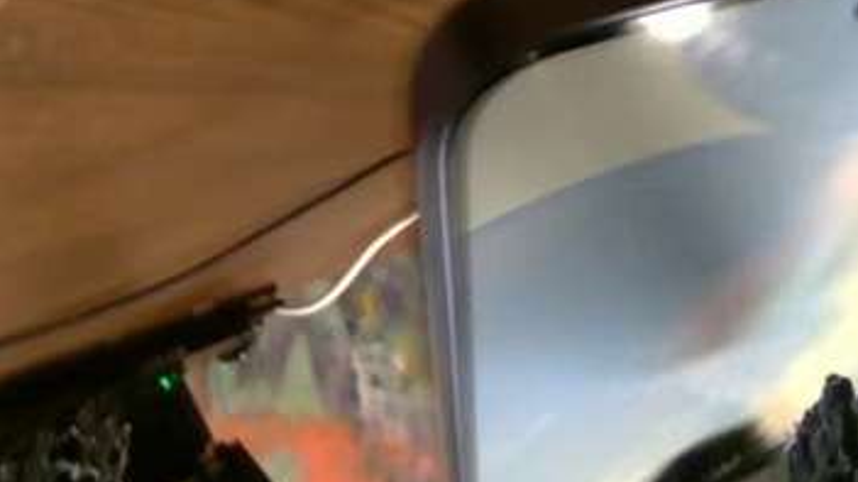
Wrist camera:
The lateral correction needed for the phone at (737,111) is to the right.
